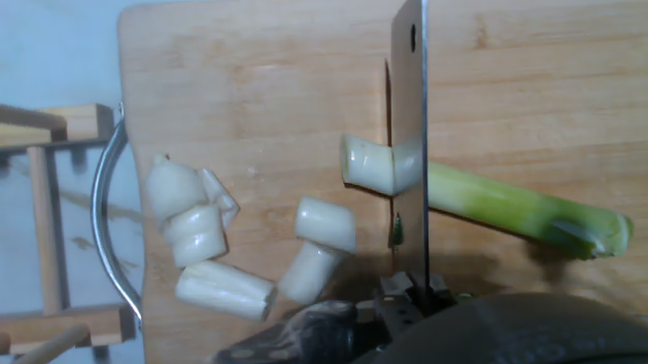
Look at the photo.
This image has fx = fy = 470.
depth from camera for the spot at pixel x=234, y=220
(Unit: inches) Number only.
10.4
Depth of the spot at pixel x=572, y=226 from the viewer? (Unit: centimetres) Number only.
24.5
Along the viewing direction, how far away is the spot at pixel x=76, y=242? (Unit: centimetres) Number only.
27.7
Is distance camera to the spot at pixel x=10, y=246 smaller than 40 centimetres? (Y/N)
Y.
